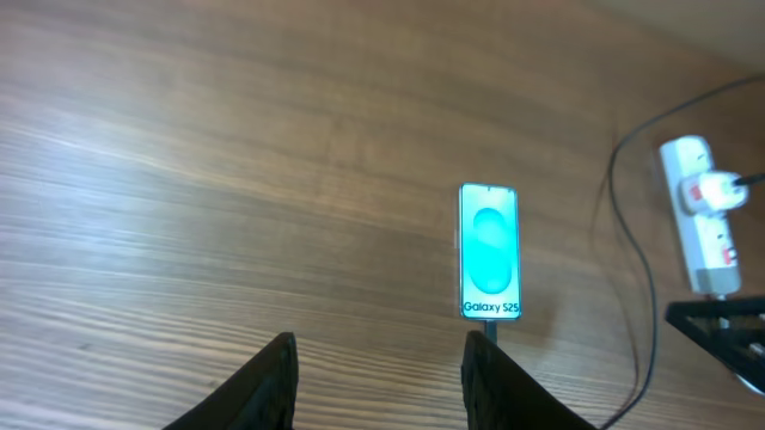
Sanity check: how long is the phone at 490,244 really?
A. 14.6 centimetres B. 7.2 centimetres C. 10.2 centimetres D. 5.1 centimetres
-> A. 14.6 centimetres
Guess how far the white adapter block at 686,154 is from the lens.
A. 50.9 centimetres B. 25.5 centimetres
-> A. 50.9 centimetres
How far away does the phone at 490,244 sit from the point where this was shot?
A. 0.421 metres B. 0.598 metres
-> A. 0.421 metres
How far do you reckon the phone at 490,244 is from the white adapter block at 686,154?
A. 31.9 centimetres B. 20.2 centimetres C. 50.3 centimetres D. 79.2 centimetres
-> A. 31.9 centimetres
